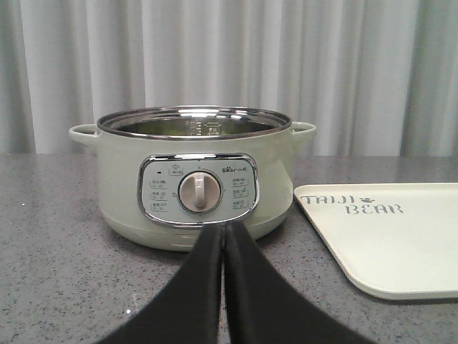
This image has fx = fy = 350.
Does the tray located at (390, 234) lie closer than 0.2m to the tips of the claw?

nope

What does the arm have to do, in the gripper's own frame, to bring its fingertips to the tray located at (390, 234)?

right 0.205m, down 0.170m, forward 0.256m

